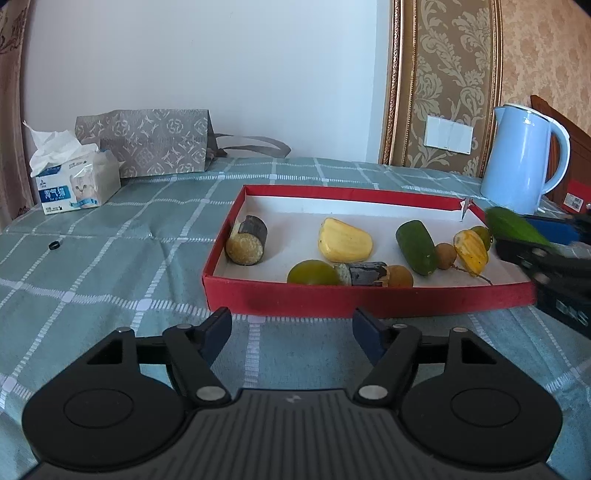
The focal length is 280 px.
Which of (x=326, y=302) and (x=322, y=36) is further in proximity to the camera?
(x=322, y=36)

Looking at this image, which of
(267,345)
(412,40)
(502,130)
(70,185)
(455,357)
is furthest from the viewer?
(412,40)

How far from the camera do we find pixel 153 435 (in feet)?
0.136

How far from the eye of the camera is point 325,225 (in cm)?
25.2

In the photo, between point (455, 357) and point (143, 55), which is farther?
point (143, 55)

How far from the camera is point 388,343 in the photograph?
98 mm

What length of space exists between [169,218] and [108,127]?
27.6 cm

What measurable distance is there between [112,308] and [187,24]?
778 millimetres

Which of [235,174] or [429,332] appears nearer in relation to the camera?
[429,332]

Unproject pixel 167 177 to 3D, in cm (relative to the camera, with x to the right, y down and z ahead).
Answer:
(-22.7, -12.4, 45.8)

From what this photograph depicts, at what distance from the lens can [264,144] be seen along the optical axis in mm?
566

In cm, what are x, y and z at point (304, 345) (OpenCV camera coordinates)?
(0.8, 6.6, 17.4)

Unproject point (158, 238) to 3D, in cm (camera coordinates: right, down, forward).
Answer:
(-14.6, -0.8, 27.7)

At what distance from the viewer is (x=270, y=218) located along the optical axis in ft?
1.075

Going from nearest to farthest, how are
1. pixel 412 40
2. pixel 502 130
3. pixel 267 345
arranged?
pixel 267 345, pixel 502 130, pixel 412 40

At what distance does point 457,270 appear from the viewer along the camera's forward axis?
25.0cm

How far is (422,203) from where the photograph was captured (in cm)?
34.4

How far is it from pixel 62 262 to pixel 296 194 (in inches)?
11.59

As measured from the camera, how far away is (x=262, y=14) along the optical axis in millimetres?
556

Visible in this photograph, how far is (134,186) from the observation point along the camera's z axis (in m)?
0.428

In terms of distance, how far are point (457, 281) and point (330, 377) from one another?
167 mm

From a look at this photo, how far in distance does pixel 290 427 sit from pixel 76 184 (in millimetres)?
442

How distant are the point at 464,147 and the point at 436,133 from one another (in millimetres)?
117
